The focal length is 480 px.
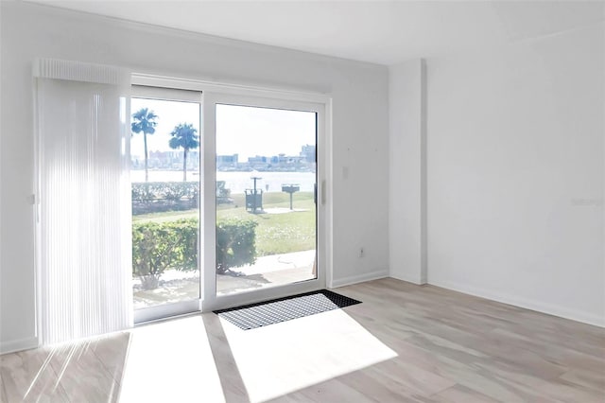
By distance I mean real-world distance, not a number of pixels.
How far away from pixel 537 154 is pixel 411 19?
175 centimetres

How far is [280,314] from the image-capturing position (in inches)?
172

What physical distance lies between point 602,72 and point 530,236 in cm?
155

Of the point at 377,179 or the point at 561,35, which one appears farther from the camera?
the point at 377,179

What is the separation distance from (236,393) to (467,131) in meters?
3.59

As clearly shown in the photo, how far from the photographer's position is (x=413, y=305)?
4637mm

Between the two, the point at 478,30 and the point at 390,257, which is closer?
the point at 478,30

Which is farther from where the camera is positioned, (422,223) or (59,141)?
(422,223)

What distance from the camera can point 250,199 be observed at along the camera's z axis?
4.78 m

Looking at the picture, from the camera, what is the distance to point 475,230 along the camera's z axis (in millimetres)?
4977

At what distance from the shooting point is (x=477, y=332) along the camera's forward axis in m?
3.87

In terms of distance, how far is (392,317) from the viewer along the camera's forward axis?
4.27m

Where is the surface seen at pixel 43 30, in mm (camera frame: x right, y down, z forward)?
(-1944, -1283, 3584)

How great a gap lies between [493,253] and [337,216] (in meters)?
1.67

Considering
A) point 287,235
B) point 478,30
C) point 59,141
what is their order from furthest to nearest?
1. point 287,235
2. point 478,30
3. point 59,141

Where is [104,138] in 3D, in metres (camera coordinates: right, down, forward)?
(-1.57, -0.50, 3.78)

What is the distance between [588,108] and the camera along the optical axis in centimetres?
407

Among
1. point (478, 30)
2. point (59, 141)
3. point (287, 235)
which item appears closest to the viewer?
point (59, 141)

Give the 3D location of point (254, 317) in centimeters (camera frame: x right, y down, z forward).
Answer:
(-43, 104, 428)

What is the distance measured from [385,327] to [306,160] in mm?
2032

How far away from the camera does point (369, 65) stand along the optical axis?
553cm

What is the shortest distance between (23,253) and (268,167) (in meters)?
2.31

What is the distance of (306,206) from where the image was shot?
205 inches
